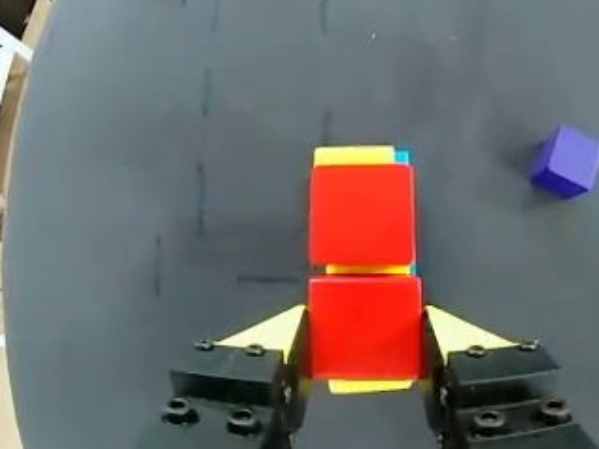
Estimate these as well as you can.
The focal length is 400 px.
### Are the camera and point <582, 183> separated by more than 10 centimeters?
Yes.

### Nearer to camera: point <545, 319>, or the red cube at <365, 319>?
The red cube at <365, 319>.

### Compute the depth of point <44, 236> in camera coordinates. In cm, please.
28.4 centimeters.

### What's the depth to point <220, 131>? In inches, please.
10.1 inches.

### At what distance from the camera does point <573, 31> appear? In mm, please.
211 millimeters.

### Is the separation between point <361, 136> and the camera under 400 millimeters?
Yes.

